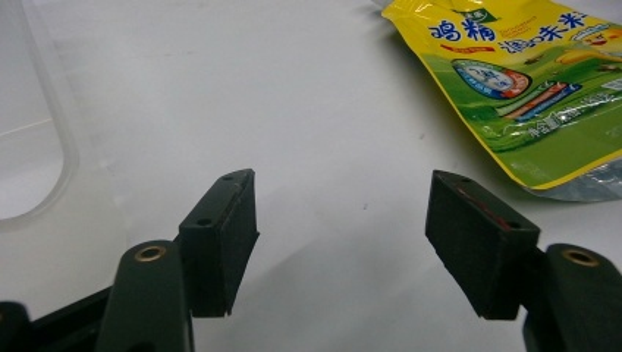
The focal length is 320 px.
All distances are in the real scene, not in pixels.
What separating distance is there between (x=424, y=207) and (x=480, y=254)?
6.3 centimetres

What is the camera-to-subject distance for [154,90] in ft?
0.601

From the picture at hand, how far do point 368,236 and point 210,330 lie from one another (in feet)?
0.217

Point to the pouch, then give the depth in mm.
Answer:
[528,94], 153 mm

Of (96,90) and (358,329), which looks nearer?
(358,329)

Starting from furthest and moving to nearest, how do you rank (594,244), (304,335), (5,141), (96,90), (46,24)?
(46,24) → (96,90) → (5,141) → (594,244) → (304,335)

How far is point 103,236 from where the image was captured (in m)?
0.126

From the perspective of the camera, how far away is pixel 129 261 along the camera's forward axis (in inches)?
2.43

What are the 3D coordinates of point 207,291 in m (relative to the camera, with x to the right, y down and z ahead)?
(-0.023, 0.025, 0.070)

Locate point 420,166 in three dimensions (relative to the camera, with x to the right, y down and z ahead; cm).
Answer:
(5.1, -0.5, 15.0)

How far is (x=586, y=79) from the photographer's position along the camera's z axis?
0.466 ft

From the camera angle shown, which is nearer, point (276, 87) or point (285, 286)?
point (285, 286)

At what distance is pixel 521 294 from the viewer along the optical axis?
6.9cm

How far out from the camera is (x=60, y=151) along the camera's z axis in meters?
0.152

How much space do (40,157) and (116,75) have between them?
0.068 meters

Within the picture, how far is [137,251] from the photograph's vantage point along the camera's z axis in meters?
0.065

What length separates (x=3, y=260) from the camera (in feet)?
0.392

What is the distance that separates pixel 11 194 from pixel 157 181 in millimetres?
62
